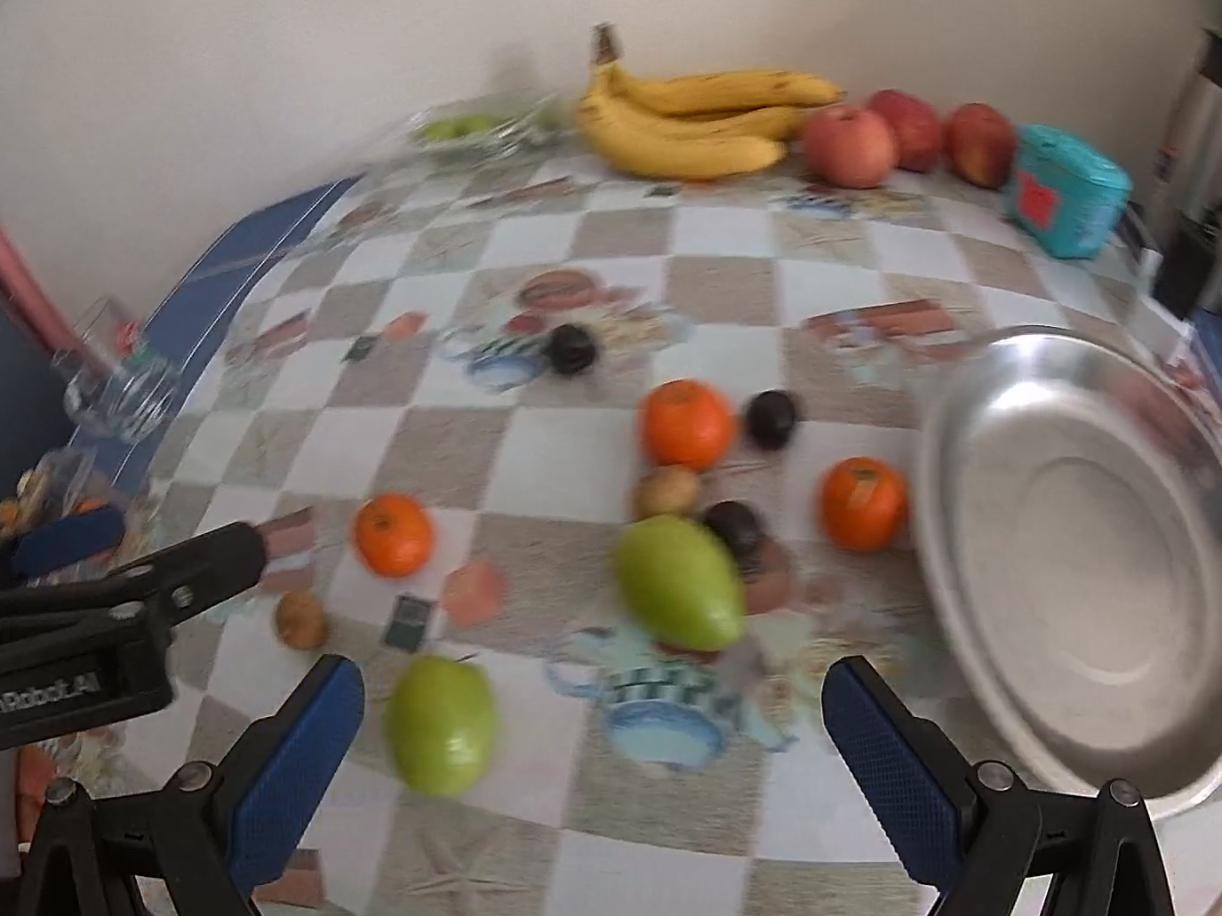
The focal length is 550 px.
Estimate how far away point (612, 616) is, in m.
0.204
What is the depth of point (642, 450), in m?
0.241
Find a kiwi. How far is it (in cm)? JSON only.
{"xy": [666, 491], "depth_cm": 20.5}
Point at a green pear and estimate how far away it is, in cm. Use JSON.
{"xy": [442, 725], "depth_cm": 16.0}
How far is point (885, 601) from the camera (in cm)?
18.4
